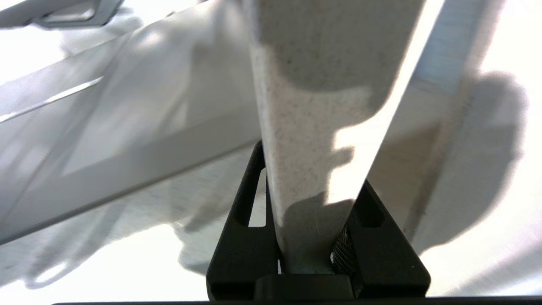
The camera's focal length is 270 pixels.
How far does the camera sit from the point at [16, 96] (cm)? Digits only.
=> 58.2
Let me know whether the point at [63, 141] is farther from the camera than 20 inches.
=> No.
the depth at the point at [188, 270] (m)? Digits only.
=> 0.184
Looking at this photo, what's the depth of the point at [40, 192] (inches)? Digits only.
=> 10.2
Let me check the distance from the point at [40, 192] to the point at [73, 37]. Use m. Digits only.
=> 0.627
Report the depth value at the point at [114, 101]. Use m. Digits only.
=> 0.373
